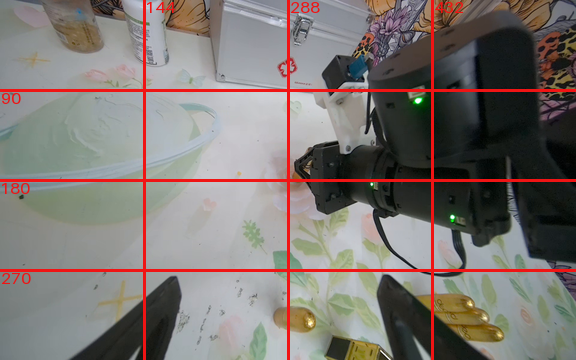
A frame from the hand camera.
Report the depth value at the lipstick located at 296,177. Estimated at 32.3 cm.
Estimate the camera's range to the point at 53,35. It's 30.0 cm away.
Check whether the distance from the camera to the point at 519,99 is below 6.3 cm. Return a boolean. false
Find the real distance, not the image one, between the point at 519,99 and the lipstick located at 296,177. About 24.8 cm, straight-line.
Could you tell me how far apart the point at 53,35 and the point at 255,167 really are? Roughly 35.3 cm.
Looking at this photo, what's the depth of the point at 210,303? Looks like 21.2 cm.
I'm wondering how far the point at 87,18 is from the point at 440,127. That's roughly 43.3 cm.
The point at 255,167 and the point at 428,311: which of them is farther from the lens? The point at 255,167, I'd say.
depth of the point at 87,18 Maybe 28.0 cm.
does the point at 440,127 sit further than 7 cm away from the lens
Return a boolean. true
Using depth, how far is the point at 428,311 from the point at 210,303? It's about 20.6 cm.
